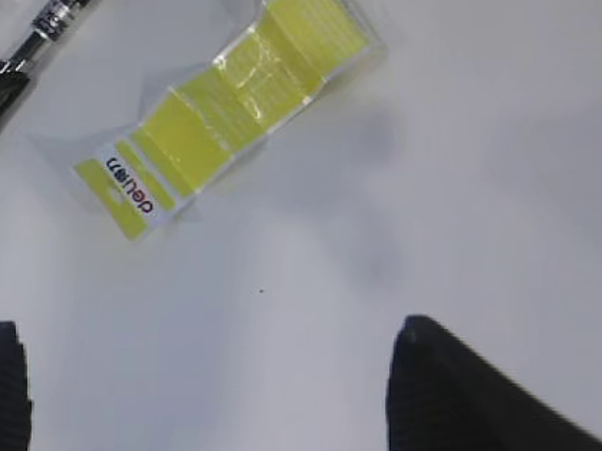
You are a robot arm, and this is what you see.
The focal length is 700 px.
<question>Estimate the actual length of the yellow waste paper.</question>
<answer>Approximately 11.6 cm.</answer>
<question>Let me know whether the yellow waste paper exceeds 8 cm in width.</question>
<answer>No.</answer>
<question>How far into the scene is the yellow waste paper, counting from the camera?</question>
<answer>Approximately 25.6 cm.</answer>
